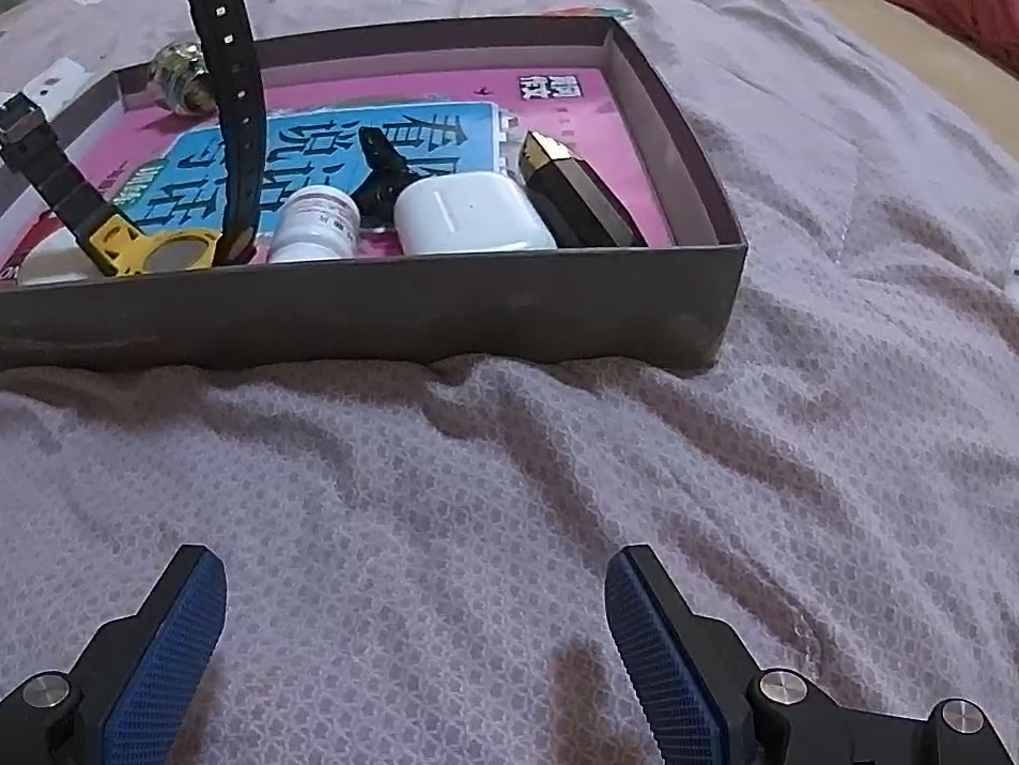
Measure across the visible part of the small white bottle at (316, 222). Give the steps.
Physical span ≈ 2.6 cm
Opposite edges: (275, 225), (358, 220)
Span in the image = sqrt((358 - 275)^2 + (225 - 220)^2) = 83 px
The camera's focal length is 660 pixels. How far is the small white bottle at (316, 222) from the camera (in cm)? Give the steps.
Distance from the camera = focal length * physical span / span in the image = 660 * 2.6 / 83 = 20.7 cm
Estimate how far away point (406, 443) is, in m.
0.177
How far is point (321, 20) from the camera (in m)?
0.435
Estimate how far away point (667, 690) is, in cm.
8.4
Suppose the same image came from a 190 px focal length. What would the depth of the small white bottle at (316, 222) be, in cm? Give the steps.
Distance from the camera = focal length * physical span / span in the image = 190 * 2.6 / 83 = 6.0 cm
